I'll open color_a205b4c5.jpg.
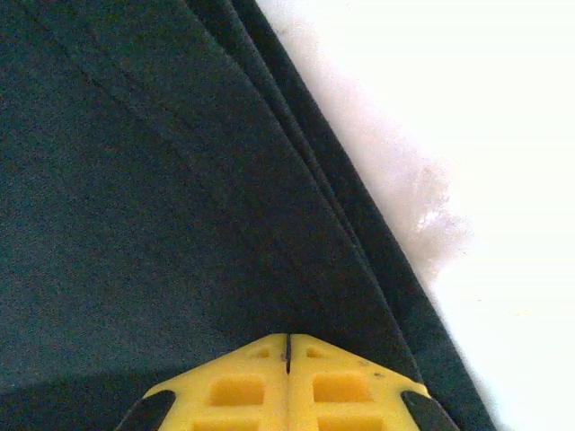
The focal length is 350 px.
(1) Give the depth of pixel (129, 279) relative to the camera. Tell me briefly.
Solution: It's 95 mm away.
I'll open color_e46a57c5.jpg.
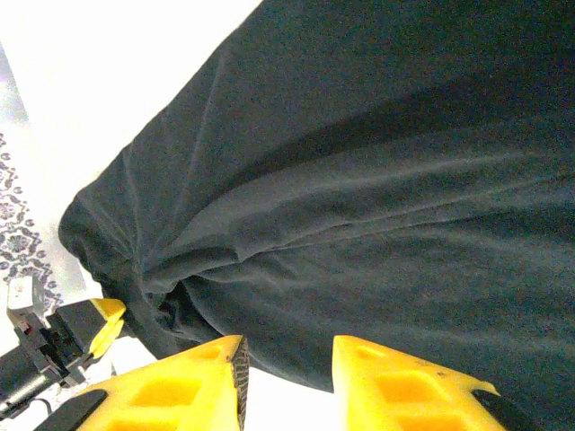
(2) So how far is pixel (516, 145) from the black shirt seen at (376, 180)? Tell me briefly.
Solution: That's roughly 52 mm.
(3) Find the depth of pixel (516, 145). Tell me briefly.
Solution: 112 mm or so.
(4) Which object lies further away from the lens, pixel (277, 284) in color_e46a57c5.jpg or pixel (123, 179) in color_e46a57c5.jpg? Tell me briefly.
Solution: Pixel (123, 179) in color_e46a57c5.jpg is deeper.
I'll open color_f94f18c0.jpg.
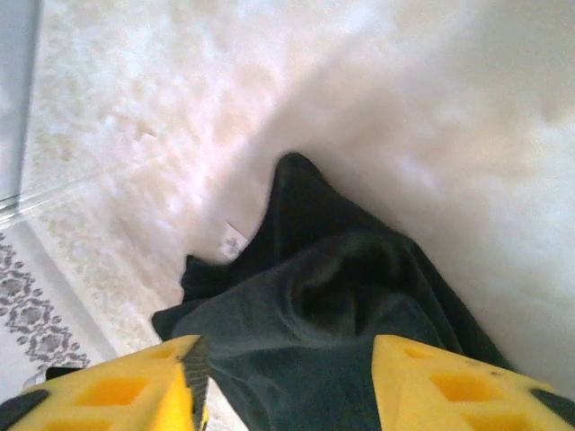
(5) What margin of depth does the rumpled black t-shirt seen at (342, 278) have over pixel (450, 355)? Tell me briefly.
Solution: The gap is 76 mm.
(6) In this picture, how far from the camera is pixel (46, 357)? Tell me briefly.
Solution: Maybe 615 mm.
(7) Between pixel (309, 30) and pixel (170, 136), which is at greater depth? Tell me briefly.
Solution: Pixel (170, 136) lies farther out.
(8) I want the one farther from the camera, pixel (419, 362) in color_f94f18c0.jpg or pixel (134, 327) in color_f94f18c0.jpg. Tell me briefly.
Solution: Pixel (134, 327) in color_f94f18c0.jpg is more distant.
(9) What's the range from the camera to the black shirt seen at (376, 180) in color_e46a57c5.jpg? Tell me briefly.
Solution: The black shirt seen at (376, 180) in color_e46a57c5.jpg sits about 149 mm away.
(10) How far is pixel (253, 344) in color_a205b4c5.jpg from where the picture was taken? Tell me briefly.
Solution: Somewhere near 83 mm.
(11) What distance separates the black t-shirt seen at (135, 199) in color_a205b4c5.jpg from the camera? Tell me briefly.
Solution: 86 mm, roughly.
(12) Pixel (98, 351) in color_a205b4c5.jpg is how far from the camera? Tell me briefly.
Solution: 104 mm from the camera.
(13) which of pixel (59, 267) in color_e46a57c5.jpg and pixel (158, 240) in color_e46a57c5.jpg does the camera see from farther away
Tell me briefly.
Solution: My answer is pixel (59, 267) in color_e46a57c5.jpg.
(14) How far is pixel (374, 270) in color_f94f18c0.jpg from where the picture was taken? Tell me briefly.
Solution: About 149 mm.
